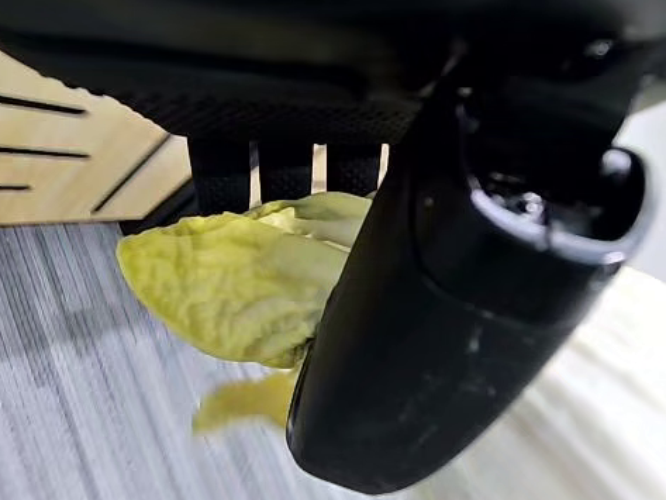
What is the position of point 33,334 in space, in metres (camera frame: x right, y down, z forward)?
(-0.494, 0.139, 0.700)

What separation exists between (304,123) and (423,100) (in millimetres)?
25

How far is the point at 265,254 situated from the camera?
0.312 feet

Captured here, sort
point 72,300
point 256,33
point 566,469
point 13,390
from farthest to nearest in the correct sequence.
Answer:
point 72,300
point 13,390
point 566,469
point 256,33

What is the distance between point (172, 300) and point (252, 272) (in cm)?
1.9

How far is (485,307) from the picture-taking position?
0.175 feet

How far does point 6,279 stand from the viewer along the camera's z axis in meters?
0.70

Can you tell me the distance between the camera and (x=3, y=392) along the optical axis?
0.64m

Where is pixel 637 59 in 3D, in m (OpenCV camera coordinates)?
(0.036, -0.022, 0.051)

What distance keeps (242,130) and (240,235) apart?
24mm

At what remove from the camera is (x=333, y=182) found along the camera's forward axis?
0.12 metres

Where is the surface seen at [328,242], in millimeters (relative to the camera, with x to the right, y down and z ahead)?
(-1, -2, 97)

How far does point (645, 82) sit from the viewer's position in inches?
2.12

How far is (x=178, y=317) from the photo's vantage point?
0.10 meters

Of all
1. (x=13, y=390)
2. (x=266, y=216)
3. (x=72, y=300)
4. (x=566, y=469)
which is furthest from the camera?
(x=72, y=300)

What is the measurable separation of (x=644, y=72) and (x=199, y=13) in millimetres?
52

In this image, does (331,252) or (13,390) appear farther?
(13,390)

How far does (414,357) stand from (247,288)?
44 millimetres

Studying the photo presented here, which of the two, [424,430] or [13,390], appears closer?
[424,430]

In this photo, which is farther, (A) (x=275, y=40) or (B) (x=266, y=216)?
(B) (x=266, y=216)

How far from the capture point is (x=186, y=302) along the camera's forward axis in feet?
0.31

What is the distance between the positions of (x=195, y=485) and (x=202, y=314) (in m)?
0.84

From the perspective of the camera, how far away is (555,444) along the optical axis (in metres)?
0.08
